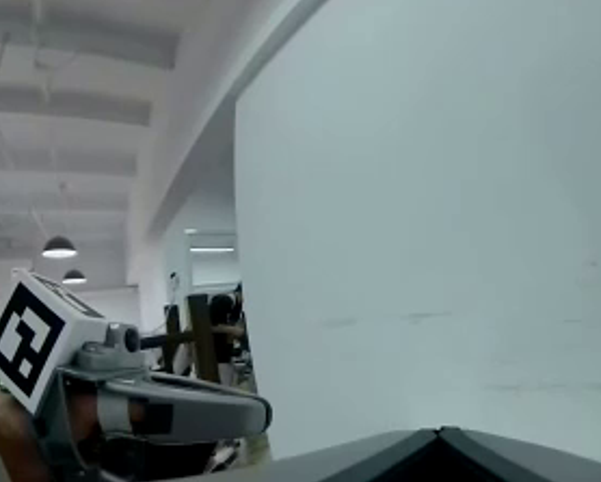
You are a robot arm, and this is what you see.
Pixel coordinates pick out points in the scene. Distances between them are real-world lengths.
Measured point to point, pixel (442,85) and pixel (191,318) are 242.4 cm apart.
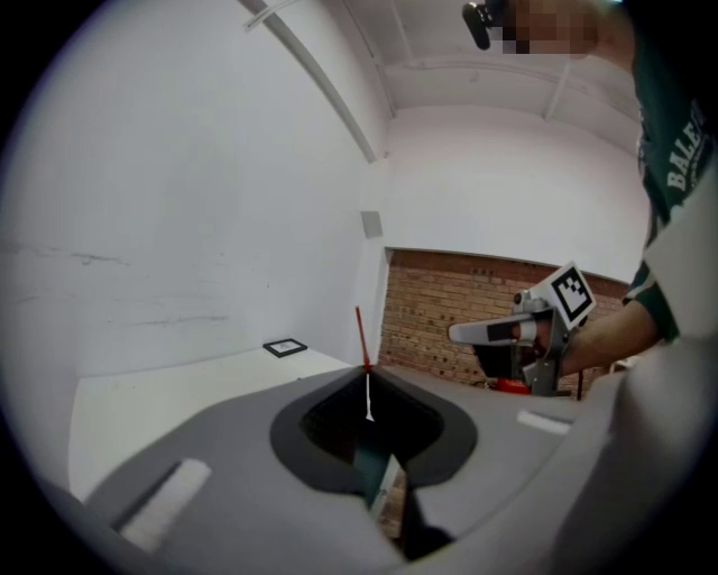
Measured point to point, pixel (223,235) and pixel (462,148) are 177.3 cm apart.
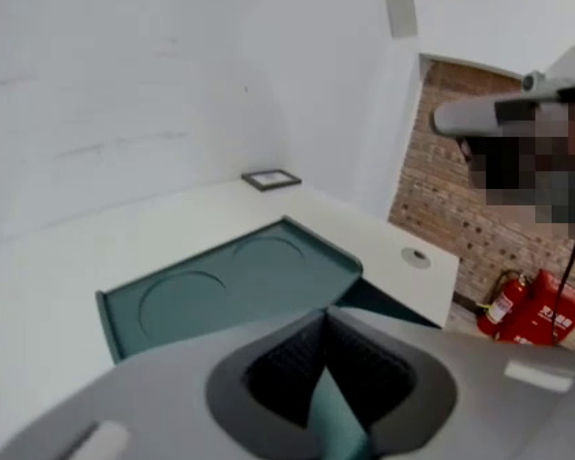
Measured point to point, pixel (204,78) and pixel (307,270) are 47.4 cm apart.
